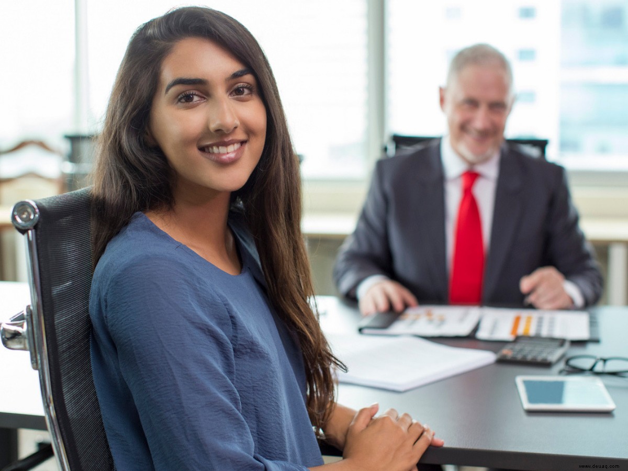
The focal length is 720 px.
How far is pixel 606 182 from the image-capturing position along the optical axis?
12.0 feet

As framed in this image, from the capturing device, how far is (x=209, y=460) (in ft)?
2.73

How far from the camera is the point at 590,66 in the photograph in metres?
3.62

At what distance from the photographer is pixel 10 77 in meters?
4.17

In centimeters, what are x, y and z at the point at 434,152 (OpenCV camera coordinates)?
(41, -28, 244)

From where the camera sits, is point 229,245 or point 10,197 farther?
point 10,197

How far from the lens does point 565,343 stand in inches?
60.4

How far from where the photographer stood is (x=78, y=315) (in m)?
0.90

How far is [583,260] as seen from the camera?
2221mm

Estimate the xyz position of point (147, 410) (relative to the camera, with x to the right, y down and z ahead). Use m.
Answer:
(-0.19, 0.20, 0.84)

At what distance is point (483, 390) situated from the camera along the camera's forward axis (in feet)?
4.20

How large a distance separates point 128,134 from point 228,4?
2.79 metres

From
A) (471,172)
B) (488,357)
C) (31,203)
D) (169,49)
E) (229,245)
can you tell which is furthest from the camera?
(471,172)

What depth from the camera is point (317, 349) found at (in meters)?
1.21

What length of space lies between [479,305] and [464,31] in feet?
7.27

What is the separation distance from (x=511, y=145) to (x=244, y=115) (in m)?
1.71

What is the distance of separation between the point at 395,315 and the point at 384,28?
2.40m

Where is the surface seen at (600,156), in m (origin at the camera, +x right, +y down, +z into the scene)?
(1.47, -0.41, 3.68)

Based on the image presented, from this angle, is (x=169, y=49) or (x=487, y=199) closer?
(x=169, y=49)

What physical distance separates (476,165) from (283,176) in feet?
4.27

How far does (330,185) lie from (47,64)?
1.77m

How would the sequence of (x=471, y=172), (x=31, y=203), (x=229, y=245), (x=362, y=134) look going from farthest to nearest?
(x=362, y=134) > (x=471, y=172) > (x=229, y=245) > (x=31, y=203)
